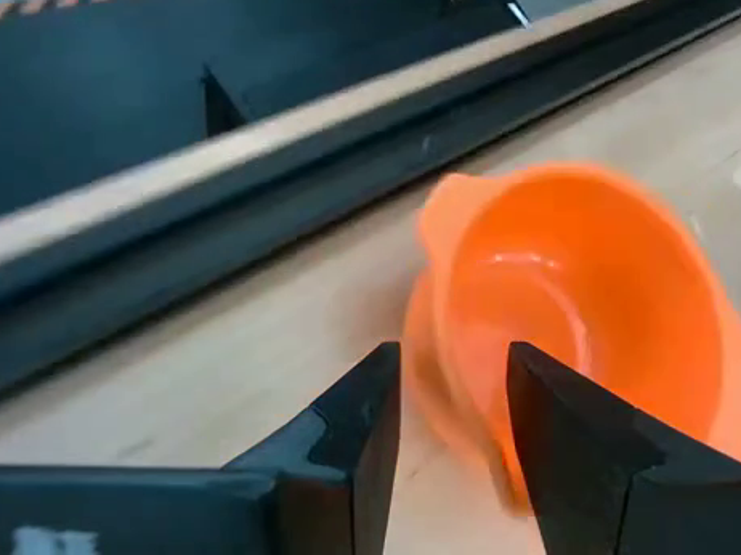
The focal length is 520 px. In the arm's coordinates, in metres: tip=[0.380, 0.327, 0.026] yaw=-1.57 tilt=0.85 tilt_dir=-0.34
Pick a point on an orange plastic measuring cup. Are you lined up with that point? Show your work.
Orange plastic measuring cup: at (568, 271)
Going straight down, the gripper lands at: (412, 385)
Gap right in the image ≈ 0.040 m
Gap up in the image ≈ 0.030 m
Image right, in the arm's axes = (cos(yaw), sin(yaw)) = (cos(-1.57), sin(-1.57)) = (0.001, -1.000)
Image up, in the arm's axes = (-sin(yaw), cos(yaw)) = (1.000, 0.001)
Move = gap right * image right + gap up * image up = 0.040 * (0.001, -1.000) + 0.030 * (1.000, 0.001) = (0.030, -0.040) m
New position = tip + move = (0.380, 0.327) + (0.030, -0.040) = (0.410, 0.287) m
Distance to move = sqrt(0.030^2 + (-0.040)^2) = 0.050 m
Lined up (within 0.02 m)? 0.050 >= 0.02, so no
